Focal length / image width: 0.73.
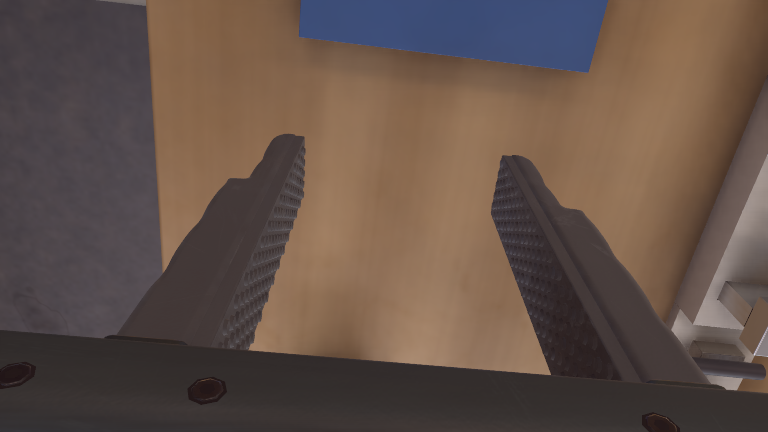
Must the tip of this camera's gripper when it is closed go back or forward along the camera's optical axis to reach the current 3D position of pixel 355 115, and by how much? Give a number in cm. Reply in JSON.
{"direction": "forward", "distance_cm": 9.5}

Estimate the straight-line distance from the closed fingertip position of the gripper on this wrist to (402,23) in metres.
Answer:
0.092

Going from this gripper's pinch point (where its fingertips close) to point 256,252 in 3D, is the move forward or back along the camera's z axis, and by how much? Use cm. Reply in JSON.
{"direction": "back", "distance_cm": 7.8}

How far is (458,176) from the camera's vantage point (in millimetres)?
317

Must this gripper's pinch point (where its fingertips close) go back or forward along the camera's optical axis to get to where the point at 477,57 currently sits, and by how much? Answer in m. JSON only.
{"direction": "forward", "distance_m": 0.061}

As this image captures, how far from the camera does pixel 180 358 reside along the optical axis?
7.6cm

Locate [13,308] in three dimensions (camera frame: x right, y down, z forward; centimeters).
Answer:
(-89.3, 22.3, 135.4)

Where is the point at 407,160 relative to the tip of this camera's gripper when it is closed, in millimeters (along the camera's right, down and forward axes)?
(7, -16, 106)

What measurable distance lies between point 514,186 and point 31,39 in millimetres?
1199

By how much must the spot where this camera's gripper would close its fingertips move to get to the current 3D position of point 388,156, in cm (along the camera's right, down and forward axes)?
(-0.4, -1.8, 10.5)

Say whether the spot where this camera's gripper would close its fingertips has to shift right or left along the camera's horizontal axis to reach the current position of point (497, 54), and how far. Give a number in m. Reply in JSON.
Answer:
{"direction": "right", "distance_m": 0.048}

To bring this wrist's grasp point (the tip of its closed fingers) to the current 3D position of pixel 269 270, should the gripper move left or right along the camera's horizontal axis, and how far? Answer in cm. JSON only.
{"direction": "left", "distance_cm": 3.6}

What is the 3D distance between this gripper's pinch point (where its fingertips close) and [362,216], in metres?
0.123

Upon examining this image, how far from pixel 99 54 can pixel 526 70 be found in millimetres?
1045

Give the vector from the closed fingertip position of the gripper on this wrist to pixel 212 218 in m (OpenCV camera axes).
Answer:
(-0.048, 0.016, -0.071)

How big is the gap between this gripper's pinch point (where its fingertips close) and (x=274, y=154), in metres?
0.050

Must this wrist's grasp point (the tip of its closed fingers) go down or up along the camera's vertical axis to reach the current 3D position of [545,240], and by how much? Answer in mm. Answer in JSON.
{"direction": "down", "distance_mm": 21}

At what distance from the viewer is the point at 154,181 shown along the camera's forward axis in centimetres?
120.7

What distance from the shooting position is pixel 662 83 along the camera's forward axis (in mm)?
294

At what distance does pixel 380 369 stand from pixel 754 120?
30.4 cm
